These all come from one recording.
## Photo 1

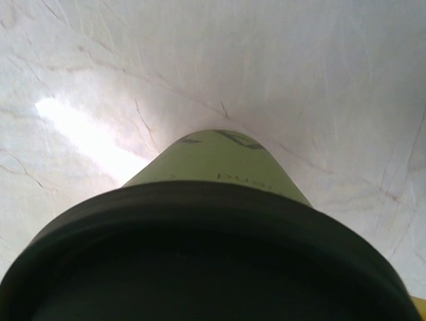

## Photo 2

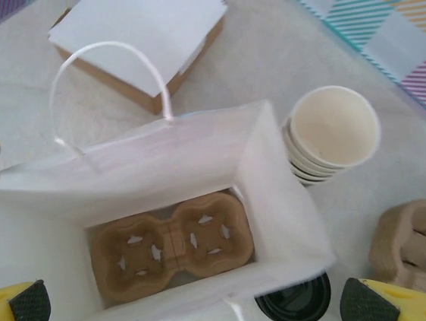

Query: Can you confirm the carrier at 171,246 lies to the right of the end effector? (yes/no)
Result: No
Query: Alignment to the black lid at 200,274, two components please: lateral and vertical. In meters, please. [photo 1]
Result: 0.000 m to the right and 0.042 m up
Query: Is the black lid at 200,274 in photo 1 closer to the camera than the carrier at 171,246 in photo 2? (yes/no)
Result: Yes
